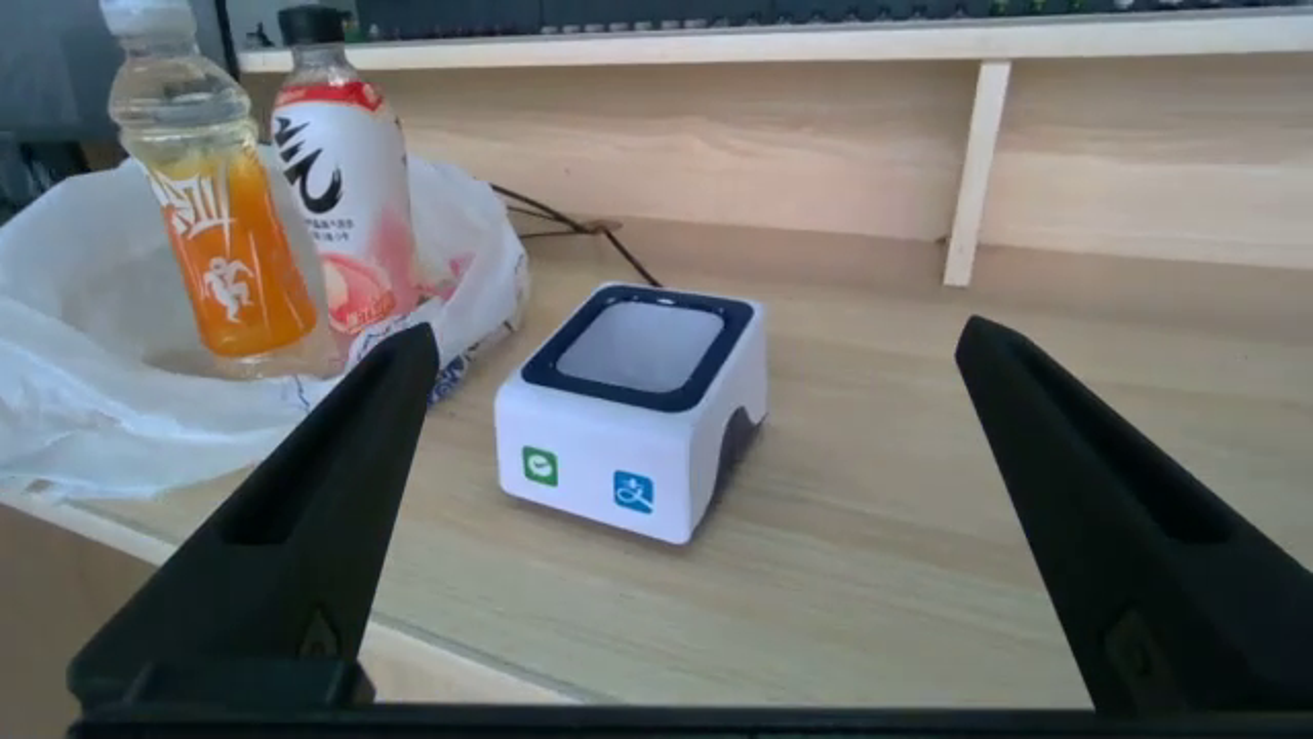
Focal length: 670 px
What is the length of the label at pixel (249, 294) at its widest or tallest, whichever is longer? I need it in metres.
Roughly 0.120 metres at its longest.
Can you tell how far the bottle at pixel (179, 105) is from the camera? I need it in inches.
I'd say 14.3 inches.
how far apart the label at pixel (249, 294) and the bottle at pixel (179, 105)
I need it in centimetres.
~11.1 centimetres
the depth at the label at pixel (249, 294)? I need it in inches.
About 16.4 inches from the camera.
